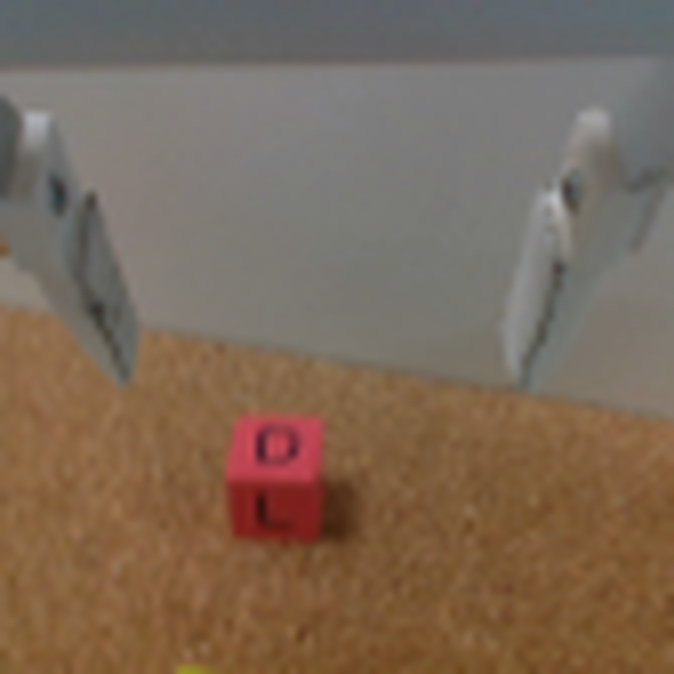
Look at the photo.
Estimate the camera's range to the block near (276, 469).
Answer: approximately 0.317 m
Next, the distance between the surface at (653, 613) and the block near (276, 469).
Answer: approximately 0.146 m
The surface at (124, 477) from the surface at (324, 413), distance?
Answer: approximately 0.092 m
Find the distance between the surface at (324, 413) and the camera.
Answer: approximately 0.388 m
